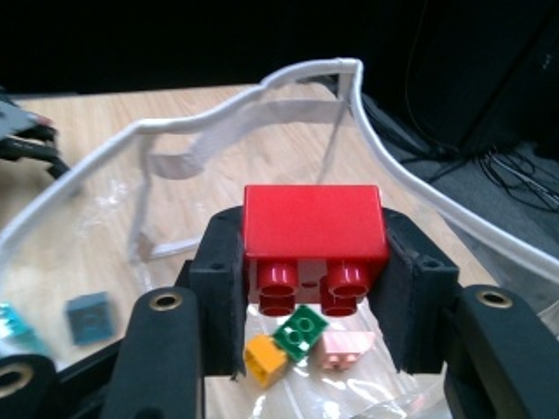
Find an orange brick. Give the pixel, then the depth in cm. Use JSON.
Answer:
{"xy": [266, 360], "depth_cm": 29.9}

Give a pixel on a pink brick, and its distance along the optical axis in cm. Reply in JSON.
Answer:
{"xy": [346, 346], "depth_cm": 32.2}

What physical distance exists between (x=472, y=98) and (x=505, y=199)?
0.472 m

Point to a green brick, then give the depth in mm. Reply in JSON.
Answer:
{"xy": [299, 332], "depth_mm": 330}

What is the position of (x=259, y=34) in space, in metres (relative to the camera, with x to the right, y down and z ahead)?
(-0.065, -0.567, 1.224)

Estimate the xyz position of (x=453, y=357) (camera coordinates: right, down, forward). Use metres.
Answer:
(0.033, 0.028, 0.072)

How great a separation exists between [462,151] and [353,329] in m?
1.481

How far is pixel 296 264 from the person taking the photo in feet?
0.283

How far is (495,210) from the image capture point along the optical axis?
61.66 inches

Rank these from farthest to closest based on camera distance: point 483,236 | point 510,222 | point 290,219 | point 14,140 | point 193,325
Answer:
point 510,222, point 14,140, point 483,236, point 290,219, point 193,325

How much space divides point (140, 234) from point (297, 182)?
22.5 cm

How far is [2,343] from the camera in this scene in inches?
5.06

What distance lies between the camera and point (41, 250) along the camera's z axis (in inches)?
14.14

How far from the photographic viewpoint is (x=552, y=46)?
1.299 m

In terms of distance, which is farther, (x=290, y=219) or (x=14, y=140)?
(x=14, y=140)

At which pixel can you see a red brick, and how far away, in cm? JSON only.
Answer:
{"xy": [315, 231], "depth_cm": 8.8}

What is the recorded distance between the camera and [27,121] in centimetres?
31.7

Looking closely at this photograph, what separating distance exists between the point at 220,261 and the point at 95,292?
316 mm

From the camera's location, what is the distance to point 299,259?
8.5 cm

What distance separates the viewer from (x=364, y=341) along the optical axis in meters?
0.329

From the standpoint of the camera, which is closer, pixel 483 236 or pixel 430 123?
pixel 483 236
